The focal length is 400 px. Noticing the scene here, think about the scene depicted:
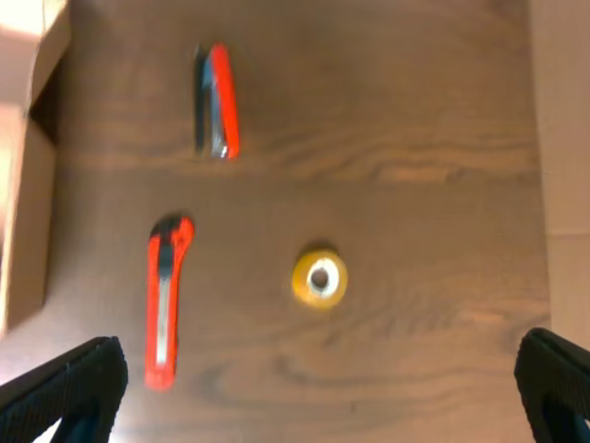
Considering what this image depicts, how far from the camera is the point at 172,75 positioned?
15.11 inches

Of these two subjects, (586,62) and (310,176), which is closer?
(310,176)

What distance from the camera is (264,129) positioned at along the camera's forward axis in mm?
412

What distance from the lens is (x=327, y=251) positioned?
1.387 ft

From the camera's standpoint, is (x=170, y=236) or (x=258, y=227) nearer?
(x=170, y=236)

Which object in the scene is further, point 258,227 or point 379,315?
point 379,315

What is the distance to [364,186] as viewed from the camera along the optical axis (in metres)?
0.449

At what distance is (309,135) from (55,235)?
0.836 feet

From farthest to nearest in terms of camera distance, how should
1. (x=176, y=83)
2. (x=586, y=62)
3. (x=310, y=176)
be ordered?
(x=586, y=62) > (x=310, y=176) > (x=176, y=83)

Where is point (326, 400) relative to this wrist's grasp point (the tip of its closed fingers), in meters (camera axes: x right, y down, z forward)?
(0.029, 0.153, 0.322)

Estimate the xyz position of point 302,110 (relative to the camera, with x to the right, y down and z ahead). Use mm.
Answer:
(9, -120, 429)

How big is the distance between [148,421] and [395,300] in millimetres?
277

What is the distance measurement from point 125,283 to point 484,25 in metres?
0.553

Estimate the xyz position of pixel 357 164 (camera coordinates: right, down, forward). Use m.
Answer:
(0.071, -0.064, 0.448)

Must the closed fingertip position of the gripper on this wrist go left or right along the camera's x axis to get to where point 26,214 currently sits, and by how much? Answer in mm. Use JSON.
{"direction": "left", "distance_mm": 183}

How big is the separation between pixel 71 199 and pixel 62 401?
0.317 m

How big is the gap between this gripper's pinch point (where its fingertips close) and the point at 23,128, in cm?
25.3

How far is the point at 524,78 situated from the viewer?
55.3cm

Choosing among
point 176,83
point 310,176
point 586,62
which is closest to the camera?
point 176,83

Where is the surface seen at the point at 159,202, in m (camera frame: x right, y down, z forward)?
(-0.124, -0.018, 0.372)

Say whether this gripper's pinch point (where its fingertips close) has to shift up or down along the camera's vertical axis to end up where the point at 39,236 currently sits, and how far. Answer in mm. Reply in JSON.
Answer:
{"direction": "up", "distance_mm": 23}

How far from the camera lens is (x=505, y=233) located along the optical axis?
52.1 cm

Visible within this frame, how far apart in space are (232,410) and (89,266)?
0.187 m

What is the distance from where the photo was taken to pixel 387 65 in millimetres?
472

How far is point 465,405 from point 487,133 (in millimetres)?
350

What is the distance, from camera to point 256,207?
1.324 ft

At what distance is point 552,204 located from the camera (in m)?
0.540
